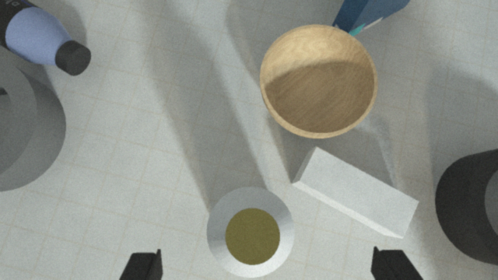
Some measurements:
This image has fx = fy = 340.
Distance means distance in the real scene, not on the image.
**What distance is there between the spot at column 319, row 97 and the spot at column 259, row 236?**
19.0 cm.

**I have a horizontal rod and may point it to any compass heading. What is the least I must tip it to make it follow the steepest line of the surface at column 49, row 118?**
90 deg.

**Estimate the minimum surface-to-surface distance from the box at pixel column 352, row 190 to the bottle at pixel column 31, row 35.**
22.7 cm.

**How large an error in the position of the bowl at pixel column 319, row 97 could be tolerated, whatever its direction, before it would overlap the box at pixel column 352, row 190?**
0.7 cm.

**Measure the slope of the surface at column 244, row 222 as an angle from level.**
0 deg.

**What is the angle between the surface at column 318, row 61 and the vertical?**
42 deg.

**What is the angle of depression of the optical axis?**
79 deg.

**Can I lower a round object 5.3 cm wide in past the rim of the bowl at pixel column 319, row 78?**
Yes.

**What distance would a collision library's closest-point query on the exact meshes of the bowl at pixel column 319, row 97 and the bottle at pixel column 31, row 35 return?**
16.3 cm.

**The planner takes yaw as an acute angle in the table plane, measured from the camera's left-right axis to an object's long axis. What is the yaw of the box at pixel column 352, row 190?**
29 deg.

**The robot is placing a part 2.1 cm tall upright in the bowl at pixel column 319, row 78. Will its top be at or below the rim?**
Yes.

